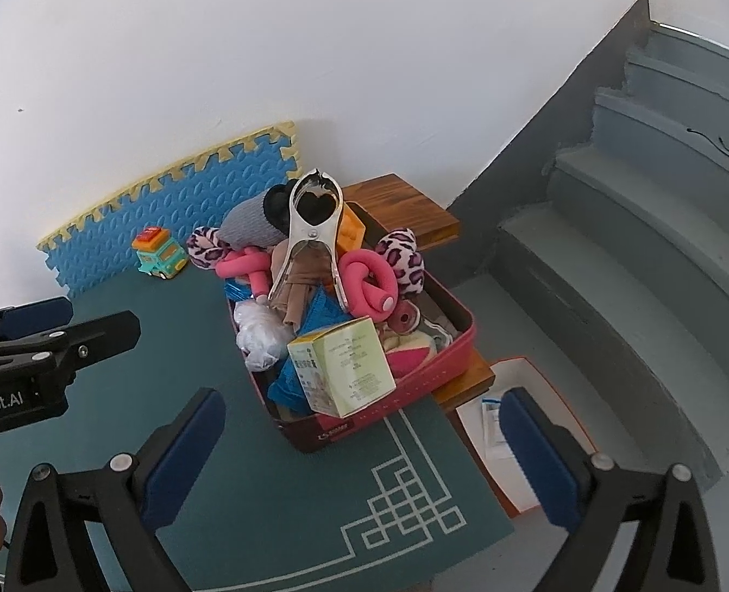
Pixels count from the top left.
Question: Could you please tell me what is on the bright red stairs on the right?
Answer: The stairs are grey, not red.

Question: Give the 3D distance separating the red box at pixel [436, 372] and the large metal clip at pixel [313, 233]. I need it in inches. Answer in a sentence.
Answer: The distance of the red box at pixel [436, 372] from the large metal clip at pixel [313, 233] is about 5.6 inches.

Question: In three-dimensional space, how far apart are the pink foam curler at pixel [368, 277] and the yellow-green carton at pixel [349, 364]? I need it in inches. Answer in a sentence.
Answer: The distance from the pink foam curler at pixel [368, 277] to the yellow-green carton at pixel [349, 364] is 3.5 inches.

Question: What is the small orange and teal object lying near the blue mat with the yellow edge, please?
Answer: It looks like a small toy vehicle.

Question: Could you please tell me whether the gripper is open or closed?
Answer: It is open.

